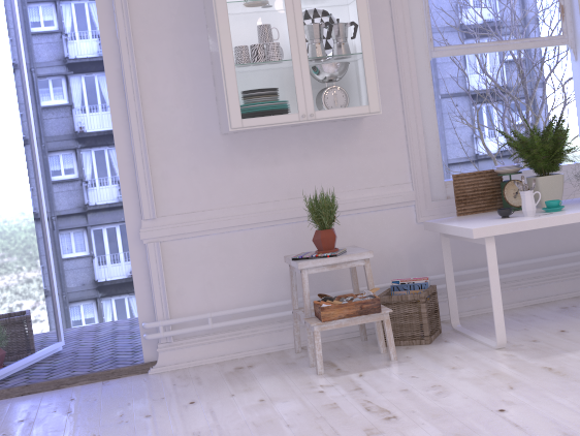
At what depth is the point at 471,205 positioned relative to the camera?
16.7 feet

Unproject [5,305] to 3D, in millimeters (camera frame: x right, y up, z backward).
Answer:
(-1622, -497, -5473)

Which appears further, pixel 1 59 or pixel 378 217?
pixel 1 59

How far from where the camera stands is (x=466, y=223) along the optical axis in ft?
15.1

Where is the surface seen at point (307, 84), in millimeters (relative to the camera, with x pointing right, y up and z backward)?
(90, 701, -4792)

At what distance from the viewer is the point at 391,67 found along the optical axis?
5.28 meters

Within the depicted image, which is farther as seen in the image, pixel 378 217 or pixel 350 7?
pixel 378 217

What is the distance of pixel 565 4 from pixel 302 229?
7.25ft

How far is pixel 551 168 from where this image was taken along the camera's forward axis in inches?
193

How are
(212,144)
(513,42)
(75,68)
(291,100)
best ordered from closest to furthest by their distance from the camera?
(291,100) → (212,144) → (513,42) → (75,68)

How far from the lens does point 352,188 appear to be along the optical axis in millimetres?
5270

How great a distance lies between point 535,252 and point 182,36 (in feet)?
8.03

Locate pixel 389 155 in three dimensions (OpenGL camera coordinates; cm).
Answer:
(58, 36, -530)

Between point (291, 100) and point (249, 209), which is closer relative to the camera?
point (291, 100)

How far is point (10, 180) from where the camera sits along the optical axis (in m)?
5.65

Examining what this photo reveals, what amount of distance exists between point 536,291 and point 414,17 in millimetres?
1818

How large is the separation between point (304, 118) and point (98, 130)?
12.8ft

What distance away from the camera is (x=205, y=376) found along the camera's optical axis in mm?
4808

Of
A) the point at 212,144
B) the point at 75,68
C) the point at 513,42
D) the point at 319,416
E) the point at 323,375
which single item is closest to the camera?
the point at 319,416

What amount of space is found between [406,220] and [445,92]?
12.5ft

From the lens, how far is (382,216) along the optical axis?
17.4 ft

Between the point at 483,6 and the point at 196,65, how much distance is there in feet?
5.96

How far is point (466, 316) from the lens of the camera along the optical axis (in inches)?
211
